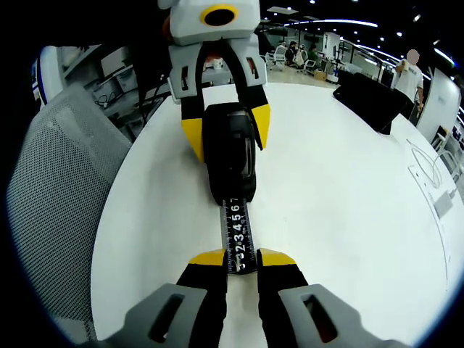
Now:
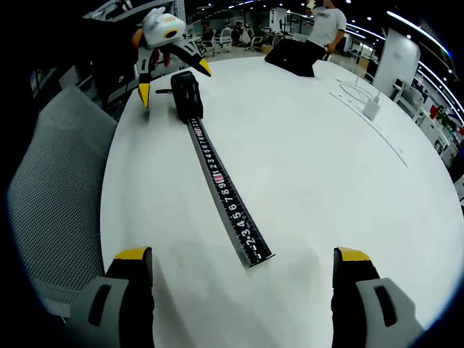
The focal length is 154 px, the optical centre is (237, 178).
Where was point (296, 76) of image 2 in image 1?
[371, 129]
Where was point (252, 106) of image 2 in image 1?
[330, 191]
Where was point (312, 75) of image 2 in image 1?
[389, 133]
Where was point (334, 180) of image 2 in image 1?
out of view
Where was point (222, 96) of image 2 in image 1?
[284, 152]
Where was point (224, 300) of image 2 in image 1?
out of view
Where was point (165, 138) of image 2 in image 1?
[179, 223]
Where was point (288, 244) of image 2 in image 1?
out of view
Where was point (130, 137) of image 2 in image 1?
[134, 187]
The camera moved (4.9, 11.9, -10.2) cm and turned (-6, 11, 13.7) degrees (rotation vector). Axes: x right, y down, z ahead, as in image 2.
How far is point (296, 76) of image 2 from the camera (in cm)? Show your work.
Same point in image 1: (371, 129)
Lens distortion: too large to triangulate
Depth: about 40.5 cm
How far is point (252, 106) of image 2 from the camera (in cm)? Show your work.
Same point in image 1: (330, 191)
Lens distortion: too large to triangulate
Depth: about 28.3 cm
